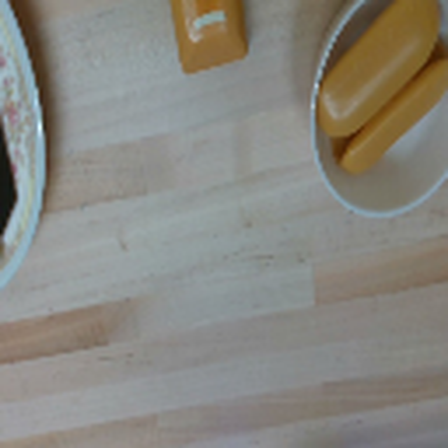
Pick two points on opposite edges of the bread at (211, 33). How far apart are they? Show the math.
True size ≈ 4.6 cm
Edge pixels: (175, 37), (244, 30)
Size in the image = √((244 - 175)² + (37 - 30)²) = 69 px
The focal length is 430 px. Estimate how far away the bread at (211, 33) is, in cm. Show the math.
Depth = focal length × true size / size in the image = 430 × 4.6 / 69 = 28.7 cm
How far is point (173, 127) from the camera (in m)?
0.329
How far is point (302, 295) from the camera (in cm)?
38.3
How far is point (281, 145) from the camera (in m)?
0.334
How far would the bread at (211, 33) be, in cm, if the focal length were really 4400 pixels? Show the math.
Depth = focal length × true size / size in the image = 4400 × 4.6 / 69 = 293.3 cm
